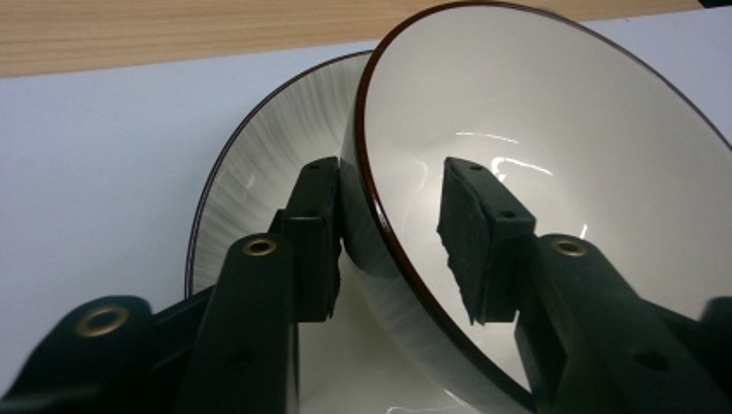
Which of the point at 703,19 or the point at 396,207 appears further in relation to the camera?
the point at 703,19

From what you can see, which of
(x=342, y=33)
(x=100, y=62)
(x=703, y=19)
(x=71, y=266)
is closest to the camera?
(x=71, y=266)

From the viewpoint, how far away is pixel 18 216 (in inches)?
4.51

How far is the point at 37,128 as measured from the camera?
12.8cm

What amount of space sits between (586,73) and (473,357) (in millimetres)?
109

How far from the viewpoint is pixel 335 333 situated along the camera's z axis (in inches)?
4.70

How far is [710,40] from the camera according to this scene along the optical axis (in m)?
0.321

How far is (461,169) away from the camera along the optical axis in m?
0.085

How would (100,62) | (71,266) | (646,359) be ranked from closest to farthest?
(646,359) < (71,266) < (100,62)

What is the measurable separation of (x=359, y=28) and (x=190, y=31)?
0.097 meters

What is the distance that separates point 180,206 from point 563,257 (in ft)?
0.392

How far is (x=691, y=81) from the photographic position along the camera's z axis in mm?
281

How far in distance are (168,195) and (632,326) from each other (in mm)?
134

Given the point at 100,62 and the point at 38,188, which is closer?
the point at 38,188

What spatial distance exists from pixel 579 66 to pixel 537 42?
0.019 m

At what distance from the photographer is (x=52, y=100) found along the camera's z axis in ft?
0.440

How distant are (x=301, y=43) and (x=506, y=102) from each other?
0.127 m

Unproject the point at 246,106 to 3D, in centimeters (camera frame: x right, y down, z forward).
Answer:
(-5.0, -4.2, 15.7)

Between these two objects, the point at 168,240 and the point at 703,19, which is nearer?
the point at 168,240

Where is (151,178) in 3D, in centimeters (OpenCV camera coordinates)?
(-7.5, -1.0, 13.2)

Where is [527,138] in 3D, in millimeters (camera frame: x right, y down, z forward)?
(63, -26, 143)

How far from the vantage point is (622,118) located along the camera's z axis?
0.415ft

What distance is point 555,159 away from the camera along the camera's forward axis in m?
0.141
